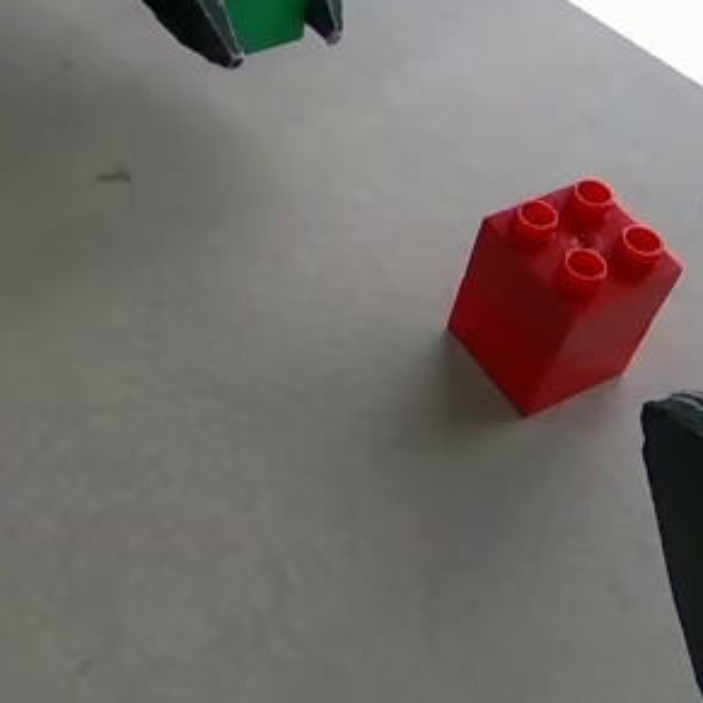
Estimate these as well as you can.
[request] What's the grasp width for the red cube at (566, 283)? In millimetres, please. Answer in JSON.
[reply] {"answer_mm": 47}
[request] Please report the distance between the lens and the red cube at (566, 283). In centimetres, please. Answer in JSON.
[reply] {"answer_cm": 19.1}
